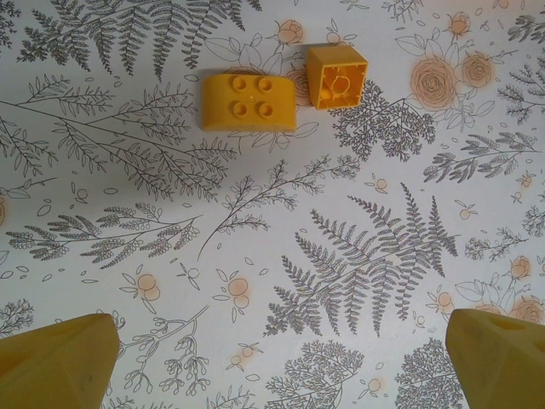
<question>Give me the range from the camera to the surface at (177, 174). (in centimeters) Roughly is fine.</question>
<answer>Approximately 22 centimeters.</answer>
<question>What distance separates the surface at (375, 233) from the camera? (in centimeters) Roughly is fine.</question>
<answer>Approximately 24 centimeters.</answer>
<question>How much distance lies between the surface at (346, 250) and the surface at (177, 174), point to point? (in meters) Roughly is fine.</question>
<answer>Approximately 0.13 meters.</answer>
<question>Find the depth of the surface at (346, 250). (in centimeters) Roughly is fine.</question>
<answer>Approximately 24 centimeters.</answer>
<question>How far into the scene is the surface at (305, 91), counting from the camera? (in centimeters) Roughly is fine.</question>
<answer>Approximately 23 centimeters.</answer>
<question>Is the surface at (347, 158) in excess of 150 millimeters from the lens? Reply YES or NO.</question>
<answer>YES.</answer>
